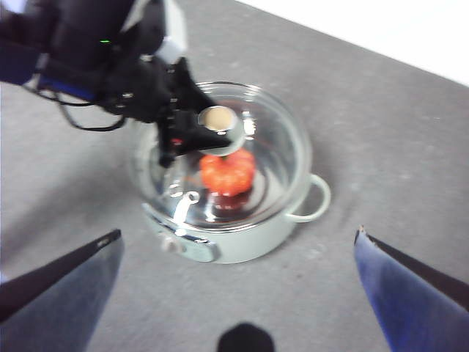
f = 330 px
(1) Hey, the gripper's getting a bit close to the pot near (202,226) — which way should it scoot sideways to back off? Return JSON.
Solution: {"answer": "right"}
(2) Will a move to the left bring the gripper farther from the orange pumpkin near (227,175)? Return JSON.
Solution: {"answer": false}
